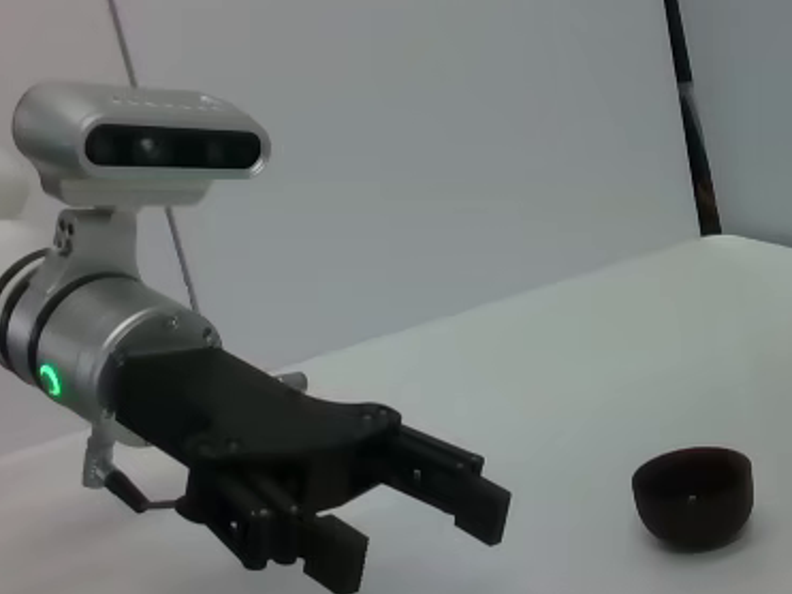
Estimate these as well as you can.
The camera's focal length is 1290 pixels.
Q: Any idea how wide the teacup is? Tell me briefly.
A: To fit around the teacup, the fingers should spread 1.9 inches.
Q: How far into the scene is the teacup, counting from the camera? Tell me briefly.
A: The distance between the lens and the teacup is 22.2 inches.
